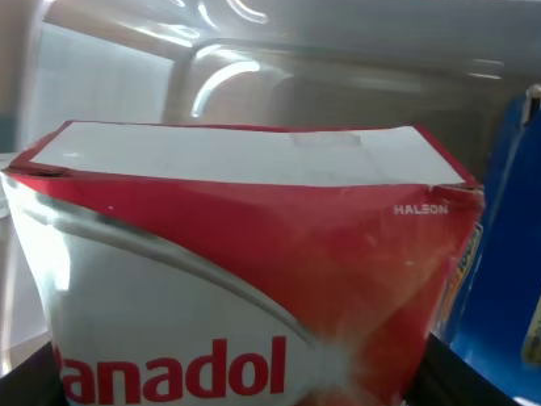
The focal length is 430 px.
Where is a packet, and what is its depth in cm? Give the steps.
Position in the image: (242, 251)
Edges: (30, 267), (448, 274)
Size in the image = sqrt((448 - 30)^2 + (274 - 267)^2) = 418 px
Physical size: about 6.1 cm
Depth = focal length * physical size / size in the image = 430 * 6.1 / 418 = 6.3 cm
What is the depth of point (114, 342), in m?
0.061
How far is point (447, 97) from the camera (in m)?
0.127
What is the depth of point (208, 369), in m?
0.063
